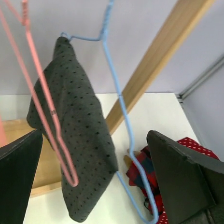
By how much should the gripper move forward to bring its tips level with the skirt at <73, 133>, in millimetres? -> Approximately 95 mm.
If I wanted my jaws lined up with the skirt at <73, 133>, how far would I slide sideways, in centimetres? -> 4.1 cm to the left.
